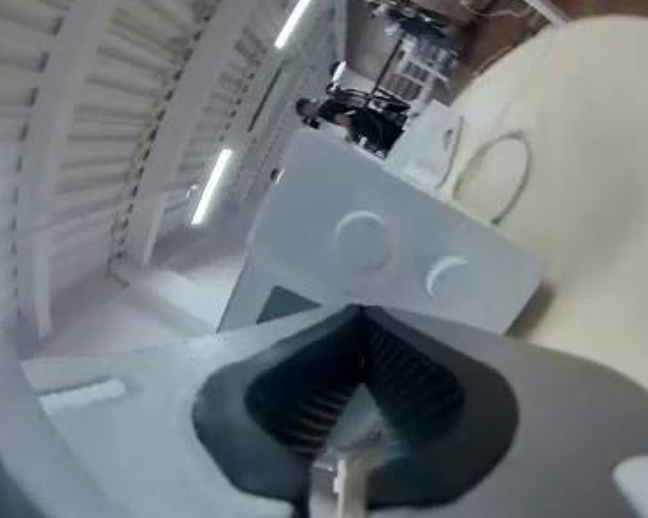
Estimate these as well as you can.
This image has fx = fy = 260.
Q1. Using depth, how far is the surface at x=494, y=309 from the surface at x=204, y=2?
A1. Approx. 3206 millimeters.

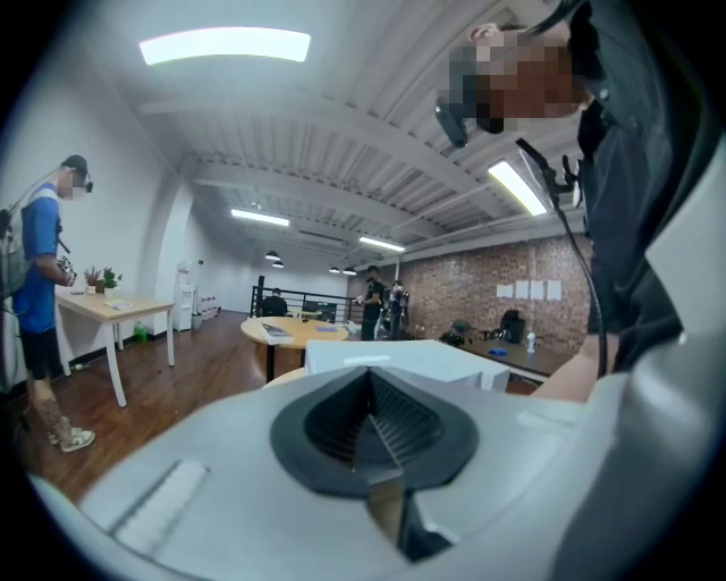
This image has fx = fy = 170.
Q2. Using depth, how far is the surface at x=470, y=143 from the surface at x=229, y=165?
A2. Approx. 3438 millimeters.

